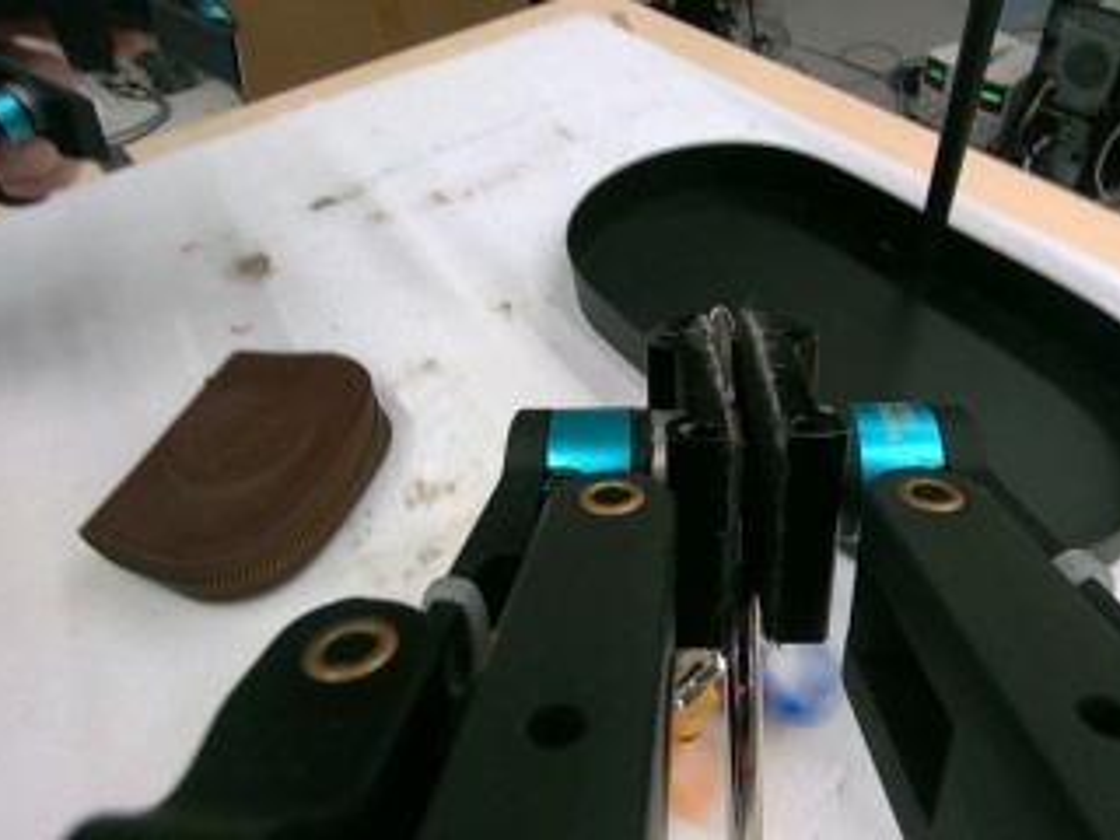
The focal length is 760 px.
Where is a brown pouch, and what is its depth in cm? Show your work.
Pixel: (225, 512)
Endpoints: (161, 582), (353, 364)
Size in the image = √((353 − 161)² + (582 − 364)²) = 290 px
Real size ≈ 10.8 cm
Distance from the camera = focal length × real size ÷ size in the image = 760 × 10.8 ÷ 290 = 28.3 cm
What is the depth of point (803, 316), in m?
0.364
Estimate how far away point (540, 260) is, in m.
0.409
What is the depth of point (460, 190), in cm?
46.1
